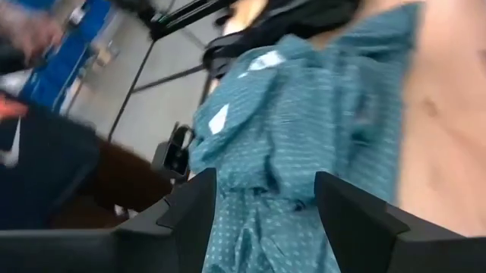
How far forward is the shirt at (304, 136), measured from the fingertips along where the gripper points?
106 millimeters.
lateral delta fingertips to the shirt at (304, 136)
Right by 42 millimeters.
